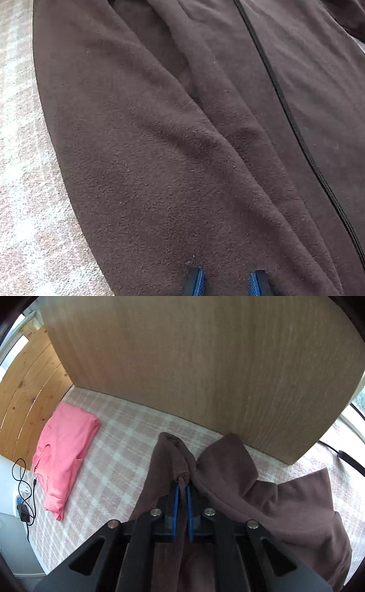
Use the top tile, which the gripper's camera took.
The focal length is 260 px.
Q1. Say the depth of point (88, 86). In millimetres, please.
A1. 170 mm

Q2. What's the camera's distance to point (362, 58)? In millimetres, please.
A2. 243 mm

Q3. How far apart, point to point, are point (357, 206) and point (72, 95)? In millimetres, please.
A3. 217 mm

Q4. Estimate how far from the lens point (106, 183) is. In millimetres, please.
A4. 138 mm

Q5. Not the pixel distance, the real one: how far is point (362, 58) from point (160, 44)? In millimetres, please.
A5. 230 mm

Q6. What distance is point (315, 180) from the camera at? In millimetres, please.
A6. 162 mm

